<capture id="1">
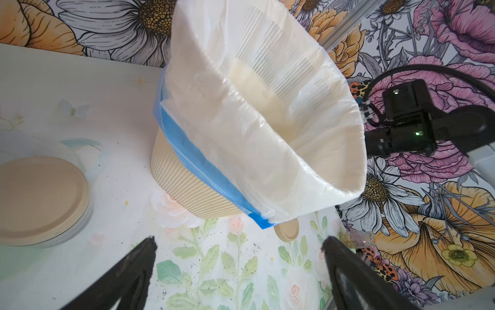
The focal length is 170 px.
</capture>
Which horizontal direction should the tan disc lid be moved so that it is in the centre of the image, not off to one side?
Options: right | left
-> right
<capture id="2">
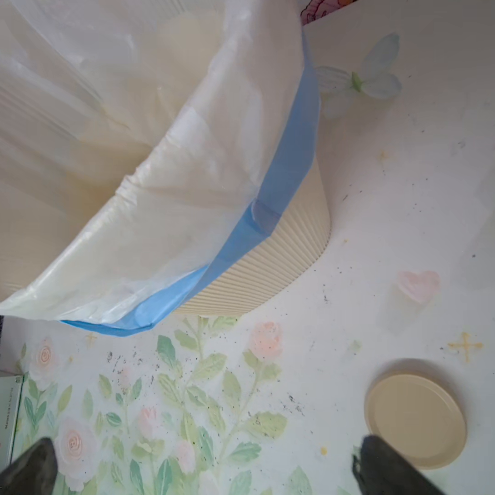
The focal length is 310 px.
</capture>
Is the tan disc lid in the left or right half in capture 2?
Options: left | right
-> right
